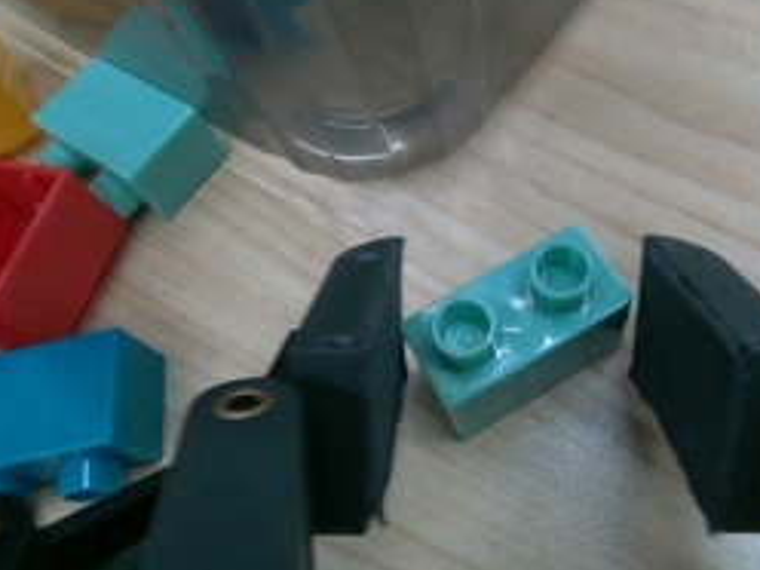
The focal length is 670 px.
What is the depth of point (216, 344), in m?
0.122
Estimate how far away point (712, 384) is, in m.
0.072
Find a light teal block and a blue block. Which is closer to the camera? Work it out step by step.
Light teal block: at (133, 136), depth ~ 12.9 cm
Blue block: at (47, 412), depth ~ 10.3 cm
Compare the depths: 10.3 < 12.9
Closer: blue block
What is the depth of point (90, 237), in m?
0.123
